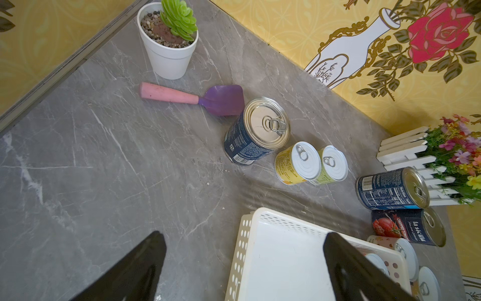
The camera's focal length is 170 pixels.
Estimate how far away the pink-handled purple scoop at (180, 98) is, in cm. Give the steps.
Physical size ≈ 19.5 cm
Opposite edges: (143, 98), (243, 100)
Size in the image = √((243 - 143)² + (100 - 98)²) = 100 px
Distance from the camera = focal length · physical size / size in the image = 170 · 19.5 / 100 = 33.1 cm
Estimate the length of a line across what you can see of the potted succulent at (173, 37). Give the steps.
Physical size ≈ 8.9 cm
Opposite edges: (145, 46), (197, 30)
Size in the image = √((197 - 145)² + (46 - 30)²) = 54 px
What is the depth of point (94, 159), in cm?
25.4
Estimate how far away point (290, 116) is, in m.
0.449
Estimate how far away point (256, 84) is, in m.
0.435
